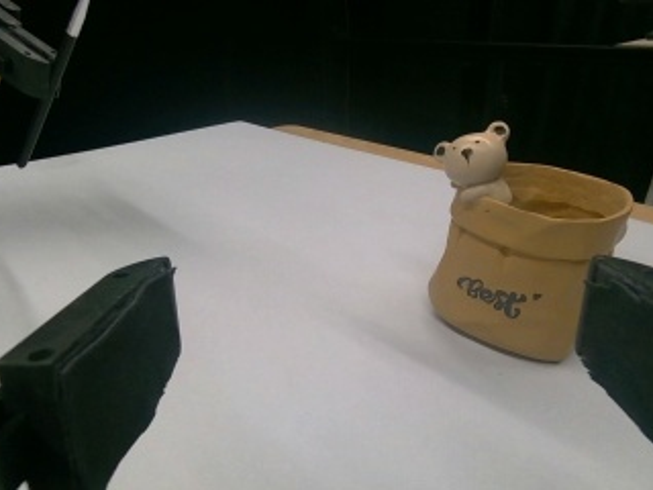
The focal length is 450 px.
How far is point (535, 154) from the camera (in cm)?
201.8
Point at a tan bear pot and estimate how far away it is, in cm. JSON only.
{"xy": [527, 262], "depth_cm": 19.5}
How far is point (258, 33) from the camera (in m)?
1.365
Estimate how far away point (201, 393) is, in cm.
20.4
